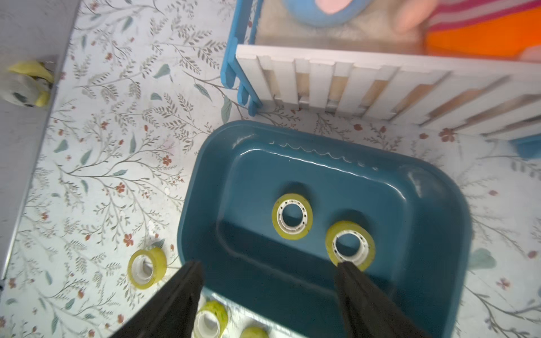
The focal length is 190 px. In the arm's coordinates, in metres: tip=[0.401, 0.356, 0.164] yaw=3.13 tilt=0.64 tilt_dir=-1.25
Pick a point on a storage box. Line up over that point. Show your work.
Storage box: pixel (409, 233)
Going straight down, the gripper lands at: (294, 228)
Error right in the picture: about 0.123 m
Error up in the picture: about -0.002 m
Picture right, in the arm's axes = (cos(yaw), sin(yaw)) = (cos(3.13), sin(3.13)) = (-1.000, 0.012)
Picture up, in the arm's axes = (-sin(yaw), cos(yaw)) = (-0.012, -1.000)
Move = error right * picture right + error up * picture up = 0.123 * (-1.000, 0.012) + (-0.002) * (-0.012, -1.000) = (-0.123, 0.003) m
Goal = tip + move = (0.401, 0.356) + (-0.123, 0.003) = (0.278, 0.359) m
Distance to move = sqrt((-0.123)^2 + 0.003^2) = 0.123 m
Lined up already (within 0.02 m)? 0.123 >= 0.02, so no
